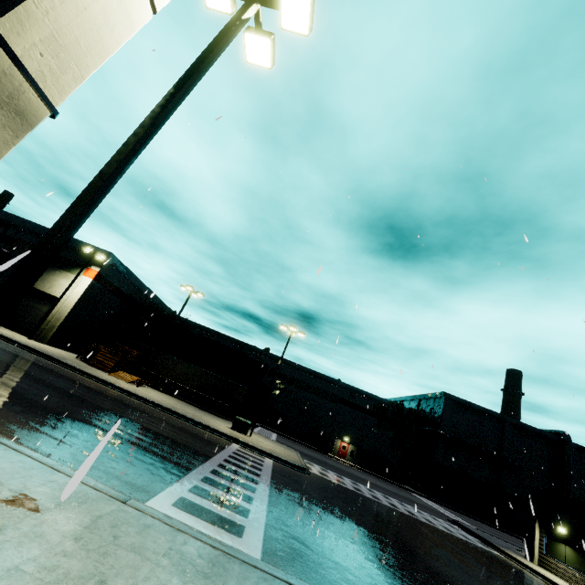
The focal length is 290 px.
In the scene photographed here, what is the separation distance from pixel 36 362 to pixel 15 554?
64.7 ft

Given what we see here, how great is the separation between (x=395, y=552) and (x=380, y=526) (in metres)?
3.31

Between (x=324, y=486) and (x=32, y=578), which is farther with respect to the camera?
(x=324, y=486)

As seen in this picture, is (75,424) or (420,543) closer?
(75,424)

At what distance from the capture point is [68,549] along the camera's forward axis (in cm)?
394

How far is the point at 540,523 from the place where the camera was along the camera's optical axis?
2177cm

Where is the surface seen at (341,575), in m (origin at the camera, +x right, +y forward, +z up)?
(1.21, 7.23, -6.99)

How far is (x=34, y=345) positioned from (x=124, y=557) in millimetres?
26858

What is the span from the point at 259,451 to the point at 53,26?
850 inches

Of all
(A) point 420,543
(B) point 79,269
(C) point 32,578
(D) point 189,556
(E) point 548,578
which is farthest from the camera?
(B) point 79,269

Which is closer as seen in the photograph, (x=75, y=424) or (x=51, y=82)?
(x=51, y=82)

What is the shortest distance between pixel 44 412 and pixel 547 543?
1258 inches

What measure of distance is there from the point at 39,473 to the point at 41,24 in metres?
7.07

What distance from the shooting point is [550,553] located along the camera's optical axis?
20453 mm

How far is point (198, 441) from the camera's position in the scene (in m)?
15.5

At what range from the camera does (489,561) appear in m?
16.5

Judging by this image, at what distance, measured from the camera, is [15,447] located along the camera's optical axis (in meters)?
6.03

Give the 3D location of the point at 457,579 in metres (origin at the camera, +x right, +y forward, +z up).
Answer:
(6.14, 10.88, -10.66)

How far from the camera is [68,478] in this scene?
5742 mm

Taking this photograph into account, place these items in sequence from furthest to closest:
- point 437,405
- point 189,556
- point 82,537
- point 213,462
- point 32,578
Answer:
point 437,405 > point 213,462 > point 189,556 > point 82,537 > point 32,578

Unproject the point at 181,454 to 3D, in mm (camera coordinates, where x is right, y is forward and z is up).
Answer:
(-4464, 11758, -6522)

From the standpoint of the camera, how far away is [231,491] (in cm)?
996

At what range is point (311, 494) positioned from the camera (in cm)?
1434
